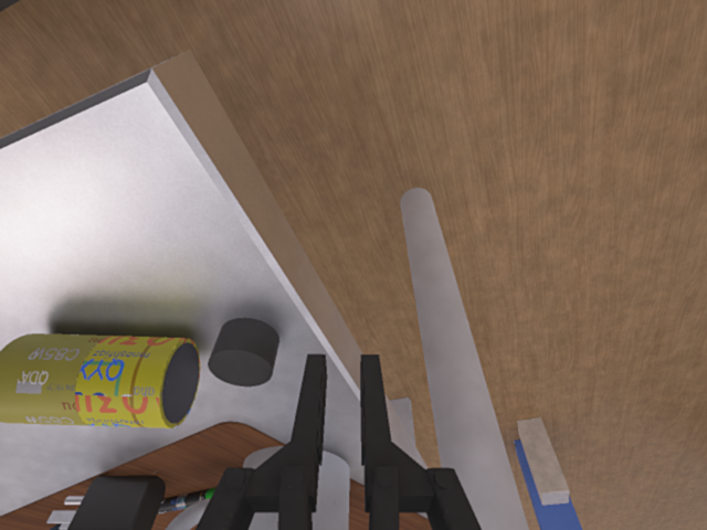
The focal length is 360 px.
Find the difference in distance from the camera, the plug at <114, 505> versus pixel <162, 96>.
(a) 13.6 cm
(b) 6.7 cm
a
closer one? the battery at <98, 380> / pixel <706, 357>
(a) the battery at <98, 380>
(b) pixel <706, 357>
a
How far does the camera sit from the cap at <244, 352>?
(a) 7.4 cm
(b) 12.8 cm
(c) 22.4 cm
b
Could you check if pixel <504, 460> is closer to the camera than 76 cm?
(a) Yes
(b) No
a
How far does the battery at <98, 380> sit from the cap at <244, 352>?
(a) 3.4 cm
(b) 4.9 cm
(c) 7.3 cm
(d) 10.7 cm
b
Depth reading at pixel <665, 407>?
(a) 122.6 cm
(b) 243.7 cm
(c) 172.8 cm
(d) 343.5 cm
c
Estimate, in the real 3D scene, the distance from the plug at <114, 505> to pixel <236, 428>.
(a) 10.8 cm
(b) 21.0 cm
a
